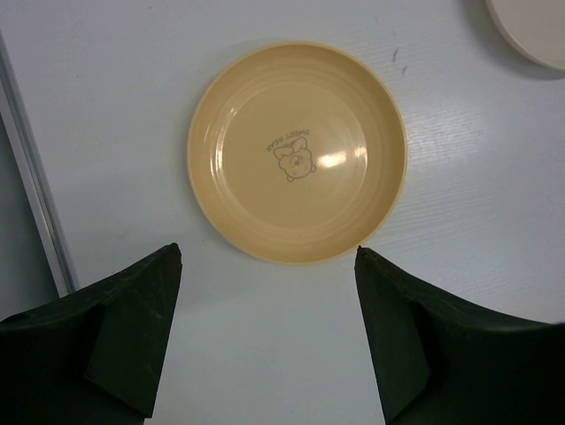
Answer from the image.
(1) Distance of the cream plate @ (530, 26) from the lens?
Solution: 0.33 metres or so.
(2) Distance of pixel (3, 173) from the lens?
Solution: 0.32 metres or so.
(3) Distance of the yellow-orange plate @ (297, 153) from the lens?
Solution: 0.33 metres or so.
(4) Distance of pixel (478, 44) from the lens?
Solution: 0.33 metres or so.
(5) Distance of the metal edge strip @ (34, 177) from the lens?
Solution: 0.32 metres or so.
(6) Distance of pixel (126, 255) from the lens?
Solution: 0.33 metres or so.
